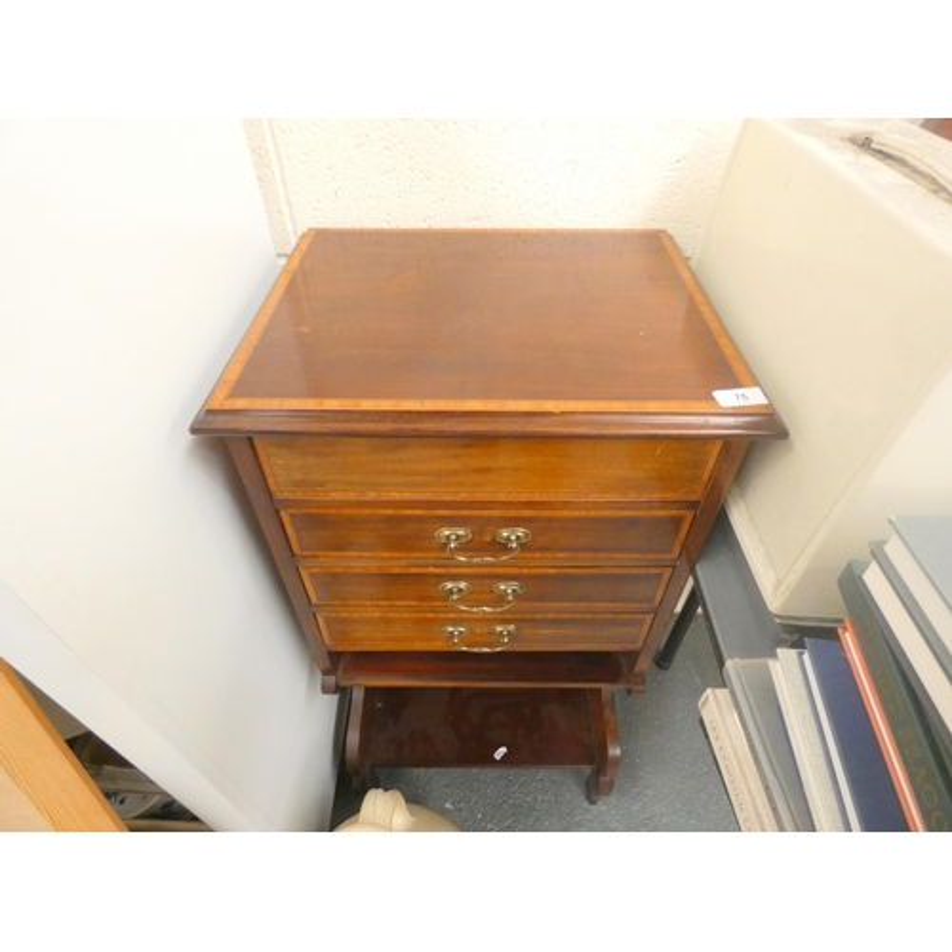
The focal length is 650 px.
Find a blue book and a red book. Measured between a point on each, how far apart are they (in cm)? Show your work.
Blue book: pixel (852, 741), depth ≈ 57.4 cm
Red book: pixel (882, 728), depth ≈ 53.9 cm
Offset across the image ≈ 2.6 cm
Depth offset = 57.4 − 53.9 = 3.5 cm
Distance = √(offset across the image² + depth offset²) = √(2.6² + 3.5²) = 4.4 cm
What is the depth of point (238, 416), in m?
0.651
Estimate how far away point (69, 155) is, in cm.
55.1
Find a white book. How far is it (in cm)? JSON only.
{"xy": [808, 741], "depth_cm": 60.4}
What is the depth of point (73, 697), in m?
0.576
